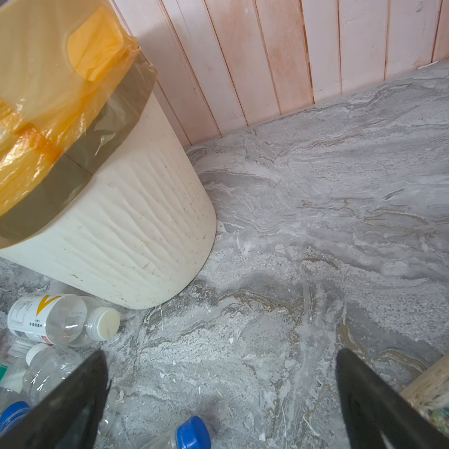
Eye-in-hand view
Question: Which way should the white-capped bottle at x=69, y=320 slide to get closer to the centre of the photo, right or left?
Answer: right

Question: Cutting a strip off one side of this photo to lose the white-capped bottle at x=69, y=320 but keep the blue cap at x=191, y=434, which side should I cut, left or right?
Answer: left

Question: Sorting items by how far they are from the camera, closest first, does the white-capped bottle at x=69, y=320 come after the blue cap at x=191, y=434?
Answer: yes

Question: If the photo were read like a map with north at the top, which of the blue cap at x=191, y=434 or the white-capped bottle at x=69, y=320 would be further north?
Answer: the white-capped bottle

Question: Suppose a depth-based mist overlay is applied to the picture. Which of the white-capped bottle at x=69, y=320 or the blue cap at x=191, y=434 would be hidden more by the mist?
Answer: the white-capped bottle

